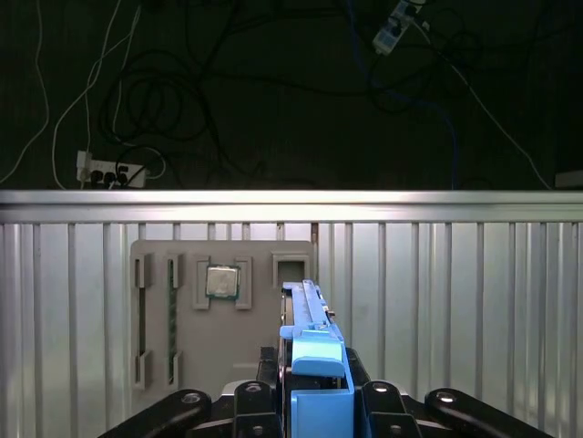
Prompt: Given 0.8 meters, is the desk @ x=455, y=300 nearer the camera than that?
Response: yes

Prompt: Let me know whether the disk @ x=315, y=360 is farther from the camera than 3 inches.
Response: yes

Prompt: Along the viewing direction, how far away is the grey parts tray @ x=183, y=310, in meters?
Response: around 0.405 meters

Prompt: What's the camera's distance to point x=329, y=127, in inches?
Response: around 49.3 inches

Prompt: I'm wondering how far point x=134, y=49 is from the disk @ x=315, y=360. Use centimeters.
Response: around 139.6 centimeters

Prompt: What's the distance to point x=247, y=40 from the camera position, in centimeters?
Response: around 123.3 centimeters

